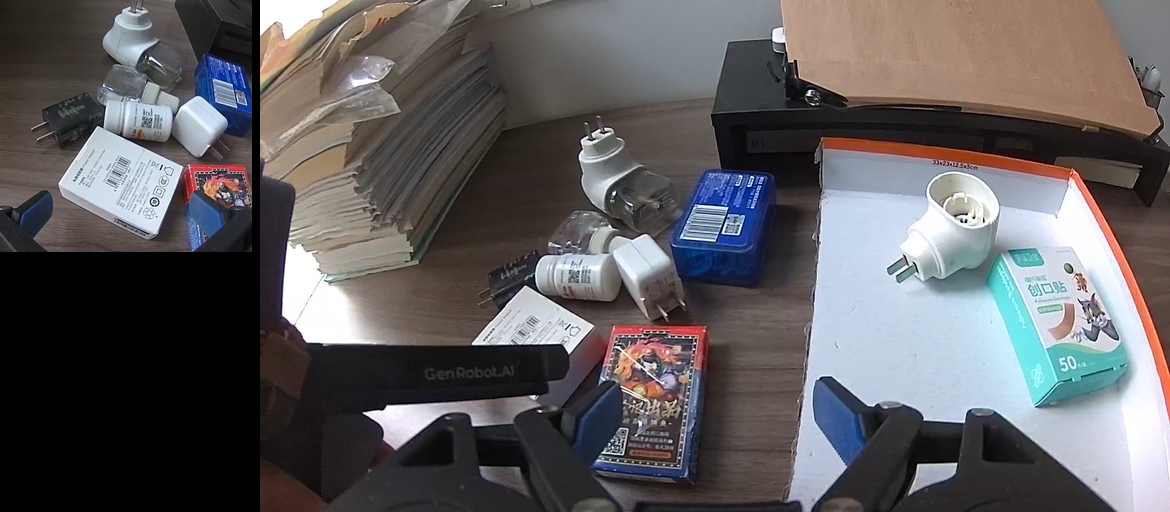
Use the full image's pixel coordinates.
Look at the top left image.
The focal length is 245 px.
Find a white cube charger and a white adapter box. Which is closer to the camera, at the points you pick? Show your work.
White cube charger: pixel (200, 126), depth ~ 19.7 cm
White adapter box: pixel (119, 187), depth ~ 17.0 cm
Compare the depths: 17.0 < 19.7
Closer: white adapter box
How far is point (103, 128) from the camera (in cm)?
21.5
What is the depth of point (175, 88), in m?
0.274
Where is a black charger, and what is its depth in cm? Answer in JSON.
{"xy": [70, 118], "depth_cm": 20.4}
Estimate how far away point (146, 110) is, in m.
0.204
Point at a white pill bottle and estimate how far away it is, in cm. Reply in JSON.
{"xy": [139, 124], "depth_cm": 20.2}
